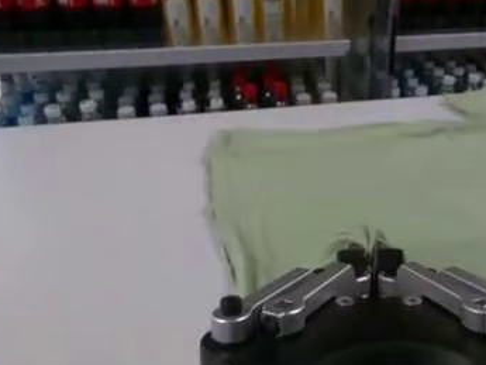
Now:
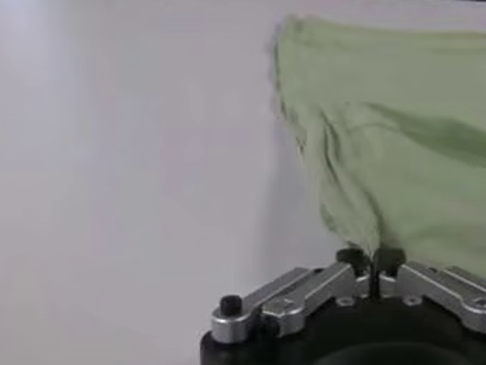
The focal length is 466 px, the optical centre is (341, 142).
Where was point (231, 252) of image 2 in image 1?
out of view
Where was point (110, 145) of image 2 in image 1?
[71, 314]
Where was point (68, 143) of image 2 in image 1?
[32, 319]
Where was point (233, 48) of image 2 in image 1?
[174, 188]
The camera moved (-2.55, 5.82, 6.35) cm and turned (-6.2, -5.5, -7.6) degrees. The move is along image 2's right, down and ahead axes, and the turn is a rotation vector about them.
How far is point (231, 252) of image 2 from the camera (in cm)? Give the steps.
Same point in image 1: out of view, so can't triangulate
Depth ≈ 23.0 cm
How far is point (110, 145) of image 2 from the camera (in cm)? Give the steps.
Same point in image 1: (71, 314)
Lens distortion: small
Without the rotation = (71, 314) rotated by (6.2, 5.5, 7.6) degrees = (119, 221)
Shift in y = 221 − 145 = 76 px
Pixels from centre = 221 − 142 = 79 px
Depth = (focal length × move down − pixels from centre × move ahead) / shift = (466 × 5.82 − 79 × 6.35) / 76 = (2712.12 − 501.65) / 76 = 2210.47 / 76 = 29.1 cm
